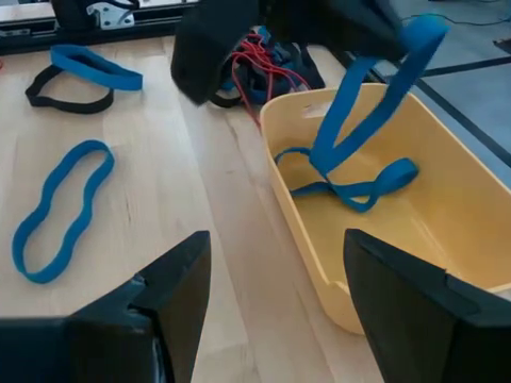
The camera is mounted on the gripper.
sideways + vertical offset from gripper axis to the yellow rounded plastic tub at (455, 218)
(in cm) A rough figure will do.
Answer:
16 cm to the right, then 6 cm down.
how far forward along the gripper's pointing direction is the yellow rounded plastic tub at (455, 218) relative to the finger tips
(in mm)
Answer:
Roughly 158 mm.
